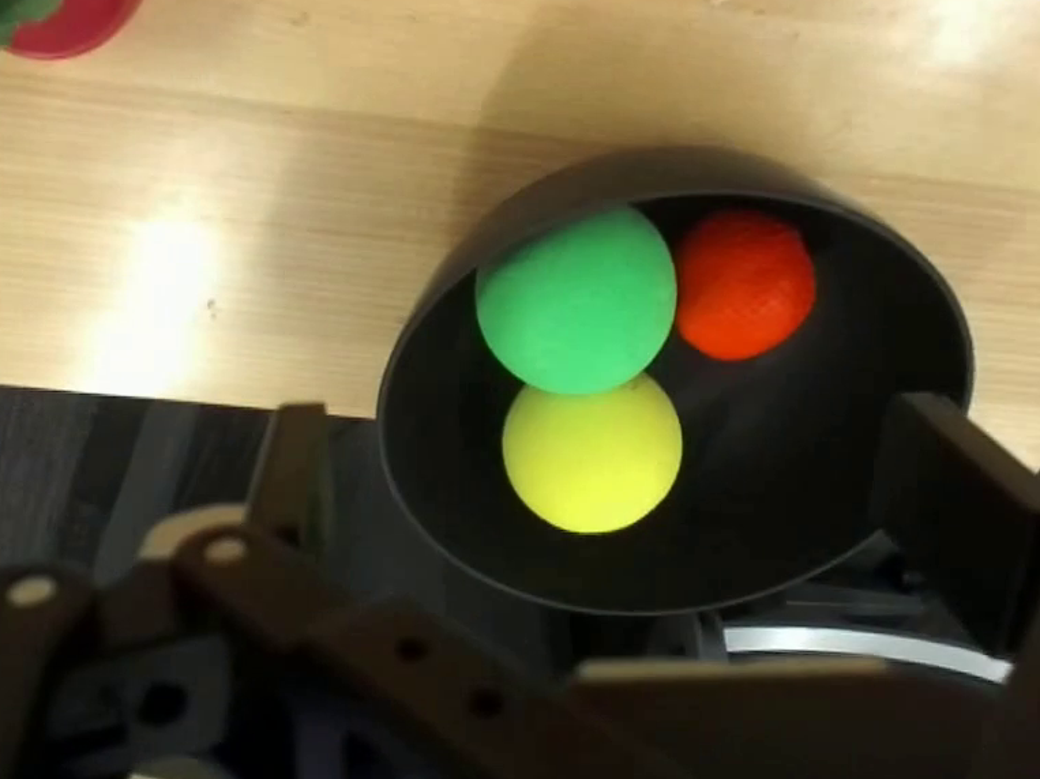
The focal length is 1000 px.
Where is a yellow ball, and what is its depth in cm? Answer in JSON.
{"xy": [592, 456], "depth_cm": 30.8}
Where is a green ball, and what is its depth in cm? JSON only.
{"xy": [579, 300], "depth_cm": 26.4}
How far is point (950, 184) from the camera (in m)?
0.309
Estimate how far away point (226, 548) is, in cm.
11.2
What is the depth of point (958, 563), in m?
0.137
